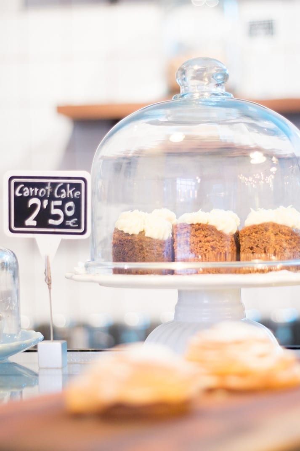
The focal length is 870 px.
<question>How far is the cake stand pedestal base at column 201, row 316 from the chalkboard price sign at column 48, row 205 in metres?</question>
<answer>0.210 m</answer>
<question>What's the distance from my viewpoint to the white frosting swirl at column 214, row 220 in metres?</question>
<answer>1.040 m</answer>
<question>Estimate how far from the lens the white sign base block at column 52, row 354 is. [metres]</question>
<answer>0.874 m</answer>
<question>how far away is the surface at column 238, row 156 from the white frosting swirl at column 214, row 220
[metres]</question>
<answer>0.134 m</answer>
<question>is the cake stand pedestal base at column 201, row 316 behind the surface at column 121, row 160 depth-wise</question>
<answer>No</answer>
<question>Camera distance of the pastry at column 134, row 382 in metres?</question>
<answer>0.578 m</answer>
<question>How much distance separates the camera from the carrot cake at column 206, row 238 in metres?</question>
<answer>1.030 m</answer>
